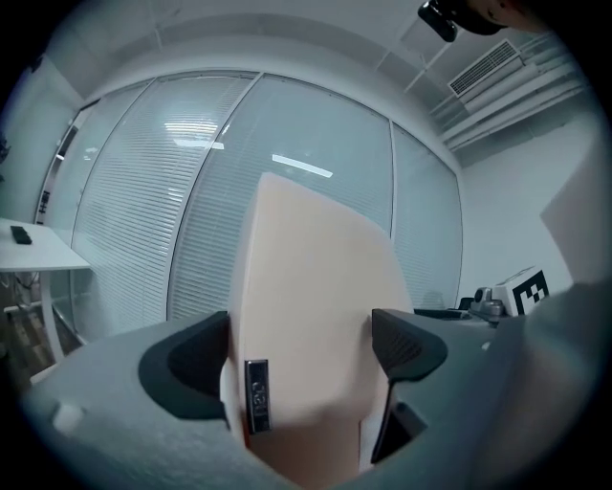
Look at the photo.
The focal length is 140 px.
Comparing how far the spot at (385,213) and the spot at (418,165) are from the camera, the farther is the spot at (418,165).
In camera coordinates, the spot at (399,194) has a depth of 32.7 inches.
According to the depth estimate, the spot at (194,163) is 22.6 inches from the camera.
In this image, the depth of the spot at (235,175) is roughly 24.4 inches.
